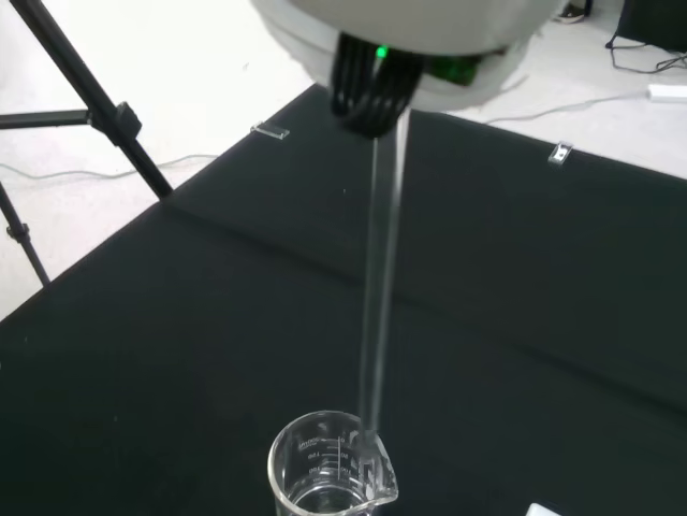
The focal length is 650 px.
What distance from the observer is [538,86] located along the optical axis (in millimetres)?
2574

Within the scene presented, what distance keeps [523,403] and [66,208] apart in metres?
1.682

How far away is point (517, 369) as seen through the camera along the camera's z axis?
1.803 ft

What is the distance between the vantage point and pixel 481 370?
1.797 ft

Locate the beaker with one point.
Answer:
(330, 473)

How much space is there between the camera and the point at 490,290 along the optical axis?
24.40 inches

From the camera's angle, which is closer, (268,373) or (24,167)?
(268,373)

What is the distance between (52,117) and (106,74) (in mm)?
1958

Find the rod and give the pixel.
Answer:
[378, 312]

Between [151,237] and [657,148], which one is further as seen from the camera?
[657,148]

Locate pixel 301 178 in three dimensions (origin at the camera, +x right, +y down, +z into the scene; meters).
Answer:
(-0.052, -0.092, 0.751)

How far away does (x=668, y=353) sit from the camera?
0.567 m

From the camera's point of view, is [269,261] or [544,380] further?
[269,261]

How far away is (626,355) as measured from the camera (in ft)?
1.851

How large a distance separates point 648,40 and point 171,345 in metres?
2.810

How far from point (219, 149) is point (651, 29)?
6.200ft

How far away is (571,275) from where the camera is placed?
639 millimetres

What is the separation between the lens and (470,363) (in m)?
0.553

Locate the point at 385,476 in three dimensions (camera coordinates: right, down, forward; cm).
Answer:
(2.2, 12.3, 37.1)
